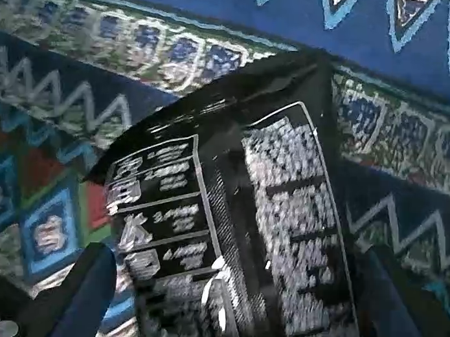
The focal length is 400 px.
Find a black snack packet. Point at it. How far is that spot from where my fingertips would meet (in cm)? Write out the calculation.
Where the fingertips would meet: at (242, 259), depth ≈ 12.9 cm
Black snack packet: at (232, 237), depth ≈ 10.8 cm
Ahead = object depth - fingertip depth = 10.8 - 12.9 = -2.1 cm
Right of the fingertips ≈ -0.3 cm
Down from the fingertips ≈ -1.2 cm
Total distance = √(ahead² + right² + down²) = √((-2.1)² + (-0.3)² + (-1.2)²) = 2.4 cm
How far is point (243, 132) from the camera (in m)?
0.114
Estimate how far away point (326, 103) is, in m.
0.119
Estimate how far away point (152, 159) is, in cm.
11.5
